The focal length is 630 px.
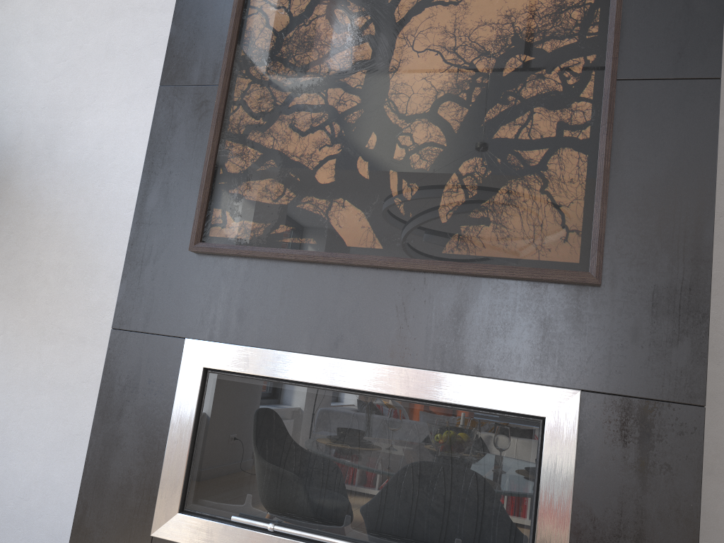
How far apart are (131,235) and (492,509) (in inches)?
48.0

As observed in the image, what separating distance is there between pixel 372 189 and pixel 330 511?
795mm

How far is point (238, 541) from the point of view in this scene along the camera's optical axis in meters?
1.54

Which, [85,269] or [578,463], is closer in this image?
[578,463]

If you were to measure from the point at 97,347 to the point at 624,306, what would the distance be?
168 cm

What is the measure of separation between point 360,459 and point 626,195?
875mm

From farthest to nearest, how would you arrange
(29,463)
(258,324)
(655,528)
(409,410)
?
(29,463), (258,324), (409,410), (655,528)

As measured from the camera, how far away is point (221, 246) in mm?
1684

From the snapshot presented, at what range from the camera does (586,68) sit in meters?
1.50

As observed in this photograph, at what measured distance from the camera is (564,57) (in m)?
1.52

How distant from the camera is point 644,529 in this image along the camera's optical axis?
1.29 metres

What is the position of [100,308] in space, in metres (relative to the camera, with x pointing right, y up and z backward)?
(-0.91, -0.13, -2.18)

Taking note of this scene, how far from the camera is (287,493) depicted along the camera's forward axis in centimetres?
154

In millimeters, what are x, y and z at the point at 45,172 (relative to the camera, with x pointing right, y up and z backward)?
(-1193, 372, -2364)

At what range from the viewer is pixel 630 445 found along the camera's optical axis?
4.37 ft

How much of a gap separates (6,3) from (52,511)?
6.65 feet

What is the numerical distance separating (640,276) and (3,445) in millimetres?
2117

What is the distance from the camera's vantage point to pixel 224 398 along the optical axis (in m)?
1.64

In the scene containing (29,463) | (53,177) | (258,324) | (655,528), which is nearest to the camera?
(655,528)

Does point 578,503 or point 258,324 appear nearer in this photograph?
point 578,503

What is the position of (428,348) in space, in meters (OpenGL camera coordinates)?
(0.16, -0.18, -1.50)

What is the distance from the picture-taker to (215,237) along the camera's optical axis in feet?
5.59

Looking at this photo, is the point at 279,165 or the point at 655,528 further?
the point at 279,165
